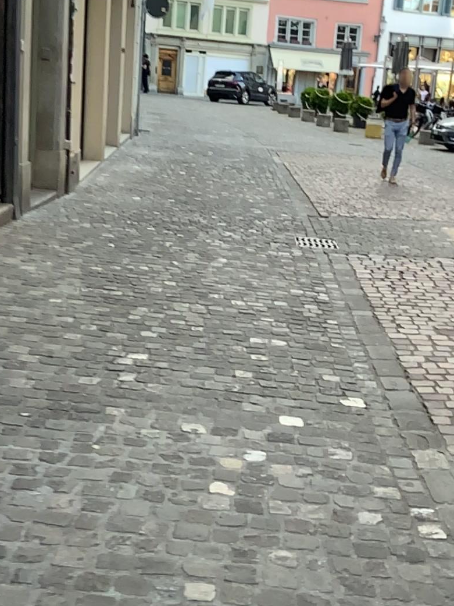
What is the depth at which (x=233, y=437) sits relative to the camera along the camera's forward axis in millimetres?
3483

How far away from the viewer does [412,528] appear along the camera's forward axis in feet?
9.48

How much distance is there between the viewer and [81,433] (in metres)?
3.39

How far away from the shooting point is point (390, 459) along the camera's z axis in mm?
3416

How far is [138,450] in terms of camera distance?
10.8ft

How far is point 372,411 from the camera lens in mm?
3896

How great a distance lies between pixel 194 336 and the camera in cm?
470
